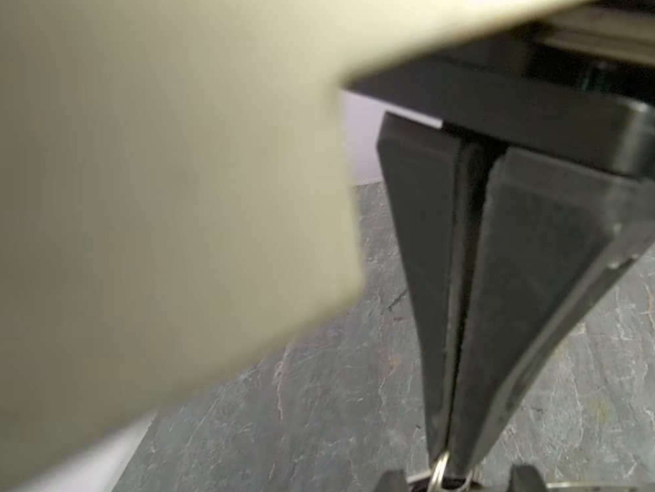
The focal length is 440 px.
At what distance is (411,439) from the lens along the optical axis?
0.414m

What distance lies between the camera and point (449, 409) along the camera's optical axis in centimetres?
9.2

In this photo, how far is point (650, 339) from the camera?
0.344 meters

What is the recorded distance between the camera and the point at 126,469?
1.924ft

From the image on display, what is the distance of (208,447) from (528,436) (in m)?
0.352

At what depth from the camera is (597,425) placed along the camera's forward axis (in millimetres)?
327

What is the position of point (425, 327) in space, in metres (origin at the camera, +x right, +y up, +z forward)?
(0.020, -0.015, 0.089)

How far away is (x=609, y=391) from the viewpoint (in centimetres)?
33.8

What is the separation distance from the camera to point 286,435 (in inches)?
19.50

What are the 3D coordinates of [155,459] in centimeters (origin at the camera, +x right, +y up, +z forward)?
(-18.1, -22.5, 57.2)

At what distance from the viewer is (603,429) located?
323 millimetres

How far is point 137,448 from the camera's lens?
0.599m

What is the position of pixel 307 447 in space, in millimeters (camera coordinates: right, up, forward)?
(-15, -189, 471)
